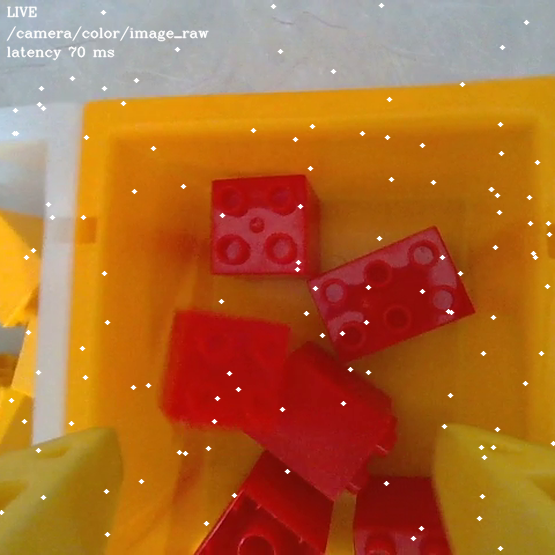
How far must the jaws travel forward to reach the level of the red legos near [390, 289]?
Estimated 7 centimetres.

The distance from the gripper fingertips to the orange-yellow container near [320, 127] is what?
It's 7 centimetres.

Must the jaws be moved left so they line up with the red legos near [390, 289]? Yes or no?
No

